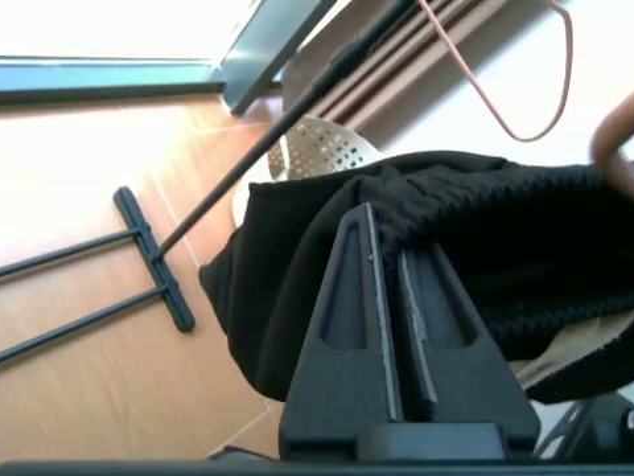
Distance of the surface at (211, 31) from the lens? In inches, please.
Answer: Roughly 54.0 inches
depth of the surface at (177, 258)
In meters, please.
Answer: Roughly 1.168 meters
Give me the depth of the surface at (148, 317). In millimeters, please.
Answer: Roughly 1069 millimeters
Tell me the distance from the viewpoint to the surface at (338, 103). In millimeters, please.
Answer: Roughly 1429 millimeters
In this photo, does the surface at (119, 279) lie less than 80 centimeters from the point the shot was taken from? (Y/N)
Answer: N
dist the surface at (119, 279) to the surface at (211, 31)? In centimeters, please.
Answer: Roughly 82.5 centimeters
